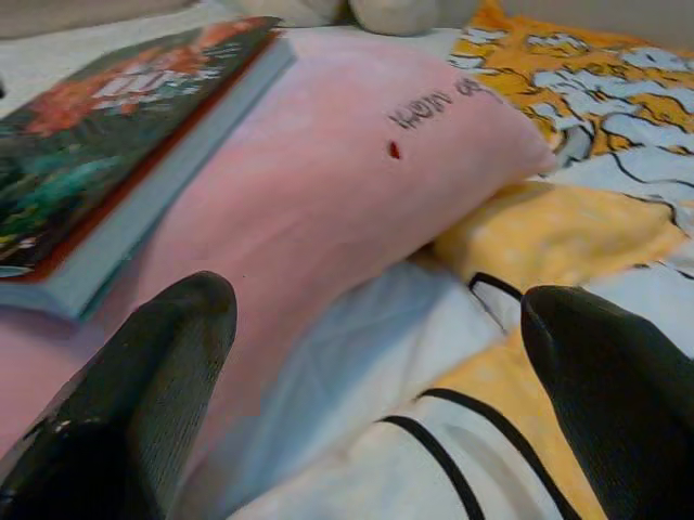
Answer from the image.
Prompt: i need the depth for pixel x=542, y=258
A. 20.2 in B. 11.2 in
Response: B

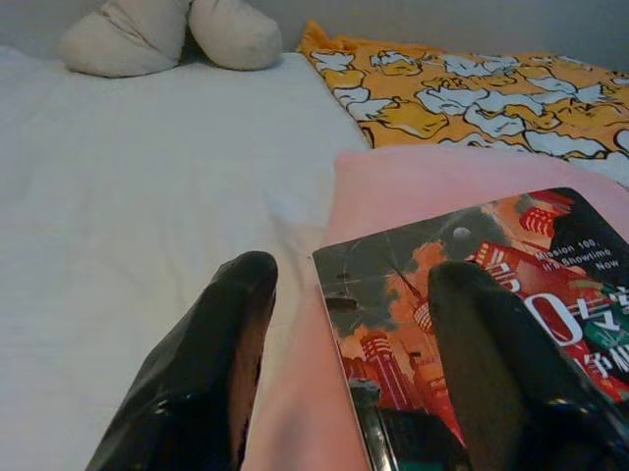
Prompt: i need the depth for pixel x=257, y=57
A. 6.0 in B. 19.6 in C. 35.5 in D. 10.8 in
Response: C

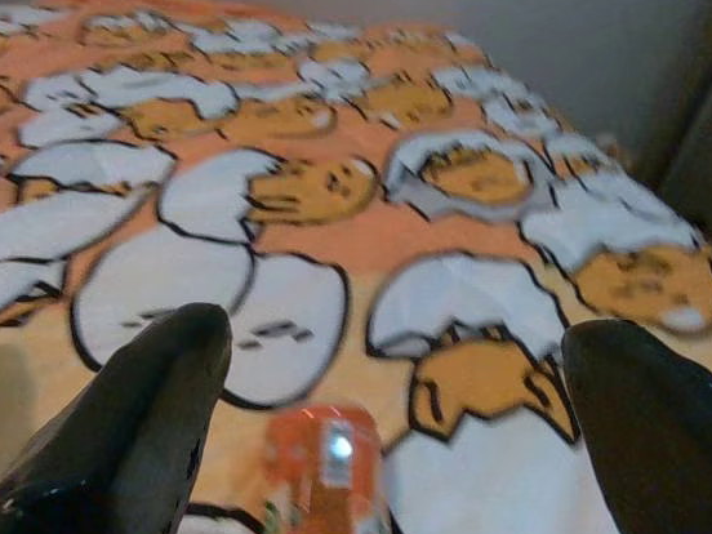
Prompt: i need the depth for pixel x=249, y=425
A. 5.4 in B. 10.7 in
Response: B

